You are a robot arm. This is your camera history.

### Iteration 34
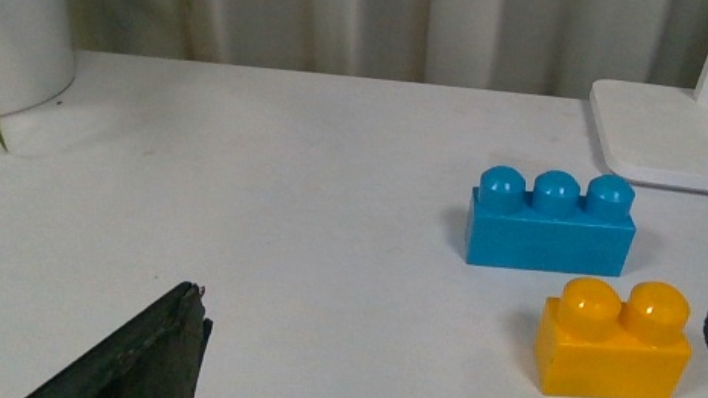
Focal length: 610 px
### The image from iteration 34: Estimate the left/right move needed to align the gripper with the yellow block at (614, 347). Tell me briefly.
0.094 m to the right or so.


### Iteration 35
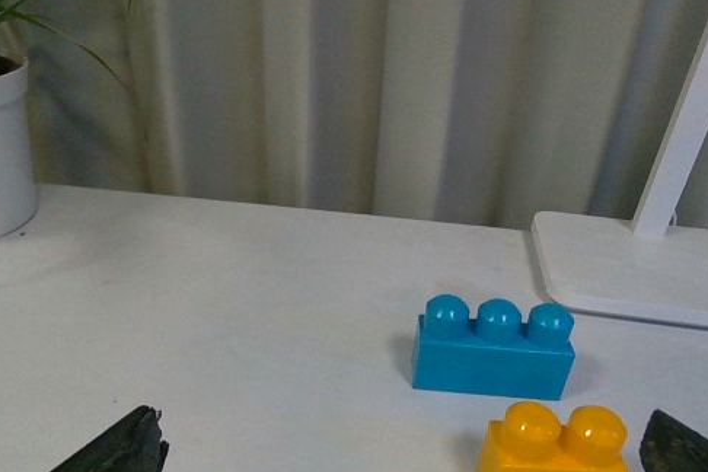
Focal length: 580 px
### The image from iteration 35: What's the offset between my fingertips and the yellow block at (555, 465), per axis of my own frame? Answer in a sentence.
You'd move 0.095 m to the right, 0.137 m down and 0.132 m forward.

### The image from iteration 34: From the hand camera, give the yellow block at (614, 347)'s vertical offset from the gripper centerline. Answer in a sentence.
You need 0.137 m down.

